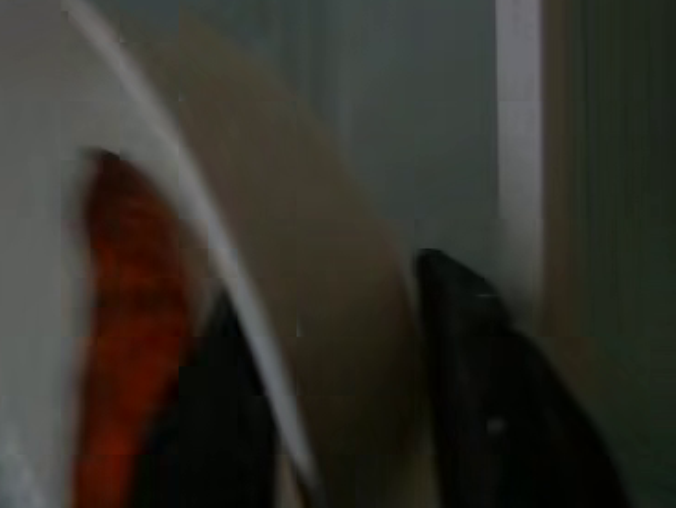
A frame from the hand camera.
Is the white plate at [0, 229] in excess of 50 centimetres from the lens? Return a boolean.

false

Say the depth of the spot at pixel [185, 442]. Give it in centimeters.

7.3 centimetres

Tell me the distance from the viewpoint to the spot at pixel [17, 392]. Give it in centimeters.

20.9 centimetres

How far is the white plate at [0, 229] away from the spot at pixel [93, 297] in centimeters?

4.7 centimetres

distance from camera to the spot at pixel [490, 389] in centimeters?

7.5 centimetres

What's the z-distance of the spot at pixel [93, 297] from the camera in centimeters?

16.9 centimetres

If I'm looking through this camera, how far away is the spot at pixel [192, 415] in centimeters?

7.4 centimetres

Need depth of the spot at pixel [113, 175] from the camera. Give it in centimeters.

17.2 centimetres

